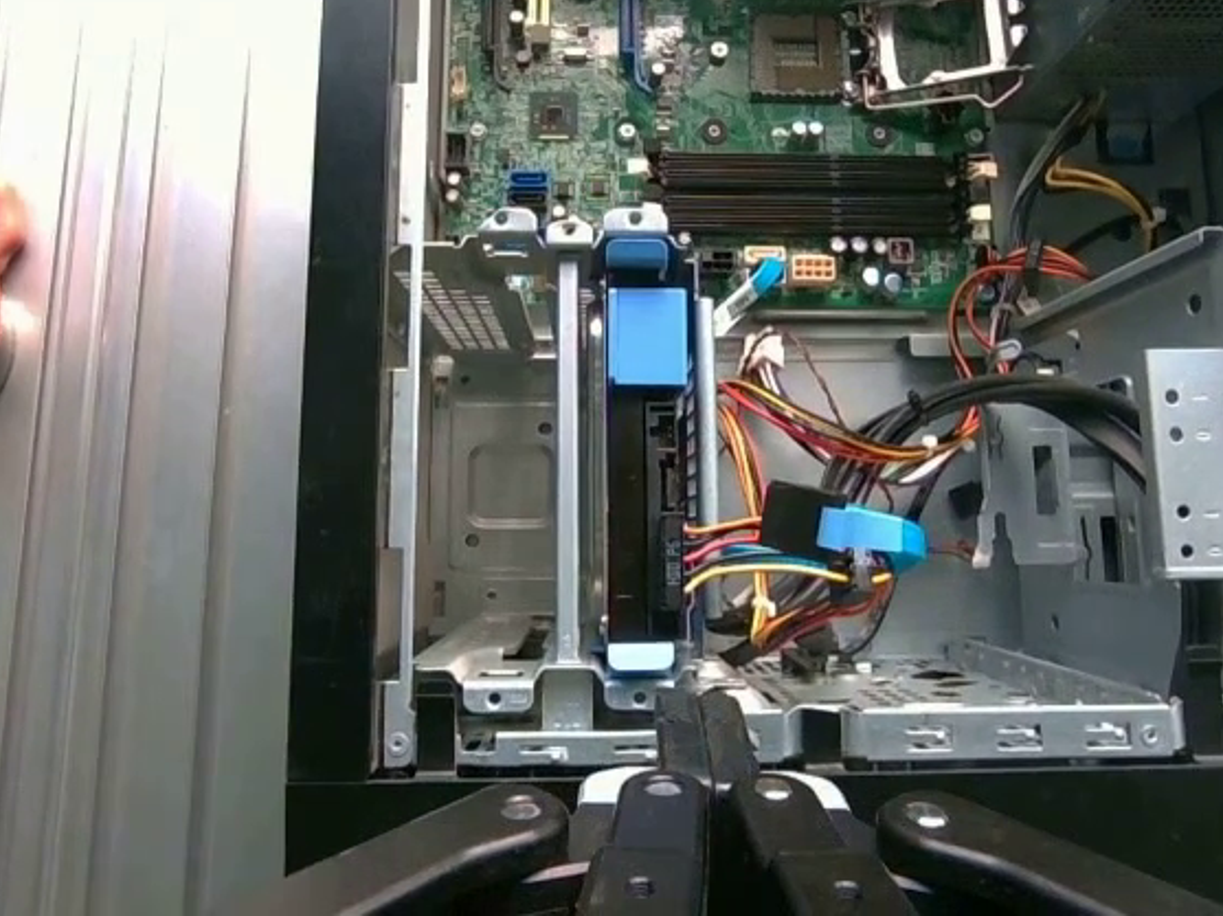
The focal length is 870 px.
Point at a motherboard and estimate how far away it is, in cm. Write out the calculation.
Position in the image: (662, 31)
Edge pixels: (446, 85), (885, 85)
Span in pixels = 885 - 446 = 439 px
Real span ≈ 20.0 cm
Distance from the camera = focal length * real span / span in pixels = 870 * 20.0 / 439 = 39.6 cm
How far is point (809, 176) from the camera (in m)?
0.39
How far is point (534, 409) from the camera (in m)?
0.39
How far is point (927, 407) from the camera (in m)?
0.33
